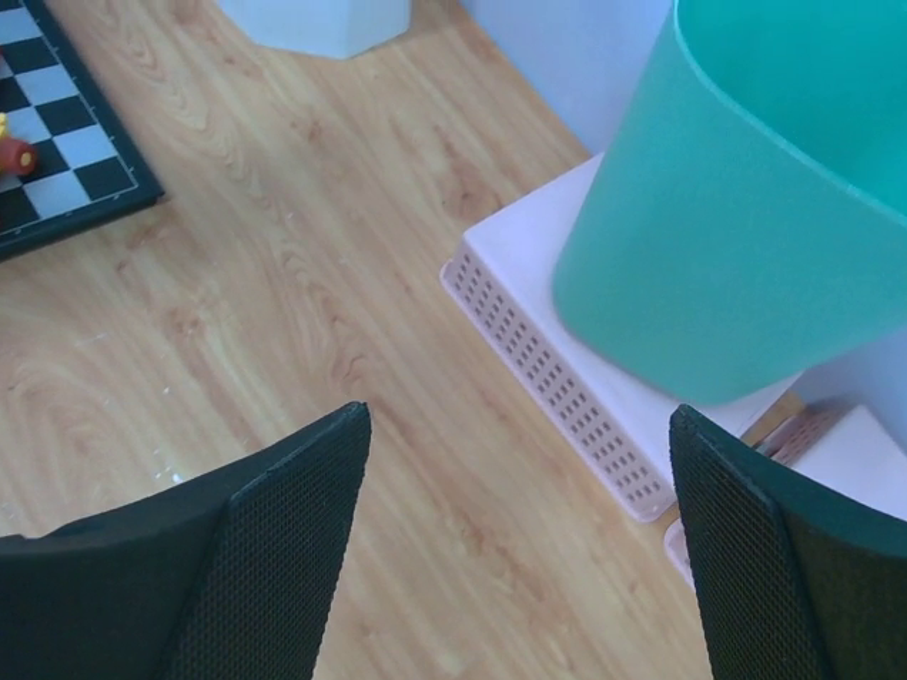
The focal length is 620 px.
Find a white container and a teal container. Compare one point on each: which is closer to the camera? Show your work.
White container: pixel (335, 29), depth ≈ 60.6 cm
Teal container: pixel (785, 271), depth ≈ 29.9 cm
Comparison: 29.9 < 60.6
Answer: teal container
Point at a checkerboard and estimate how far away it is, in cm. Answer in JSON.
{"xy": [91, 181], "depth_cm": 49.7}
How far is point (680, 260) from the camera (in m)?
0.335
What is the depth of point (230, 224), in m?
0.535
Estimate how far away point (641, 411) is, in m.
0.470
